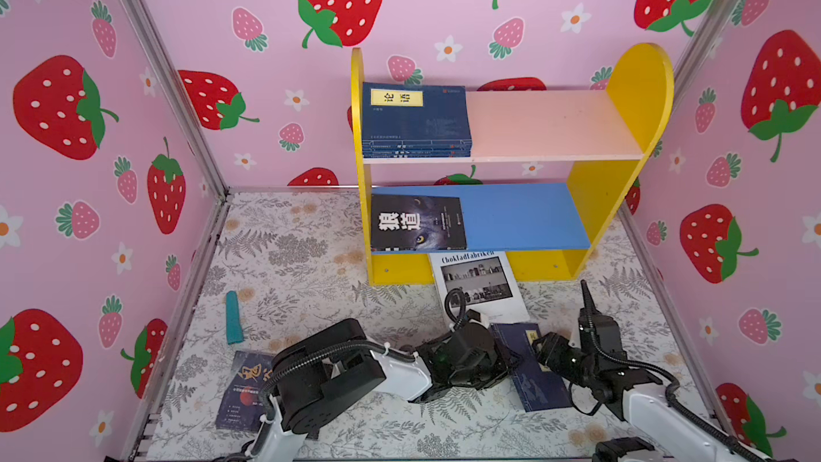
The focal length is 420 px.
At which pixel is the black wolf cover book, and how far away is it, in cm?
(401, 222), 95.4 cm
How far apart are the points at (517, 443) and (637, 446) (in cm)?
21.6
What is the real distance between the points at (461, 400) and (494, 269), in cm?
31.1
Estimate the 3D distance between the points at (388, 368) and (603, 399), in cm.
34.6
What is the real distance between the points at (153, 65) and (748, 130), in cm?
125.3
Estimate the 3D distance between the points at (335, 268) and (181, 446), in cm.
48.5
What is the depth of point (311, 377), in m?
0.50
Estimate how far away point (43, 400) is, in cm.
65.0
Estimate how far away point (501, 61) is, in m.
0.98
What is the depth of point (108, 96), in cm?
78.0
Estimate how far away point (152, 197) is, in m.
0.94
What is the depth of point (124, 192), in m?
0.85
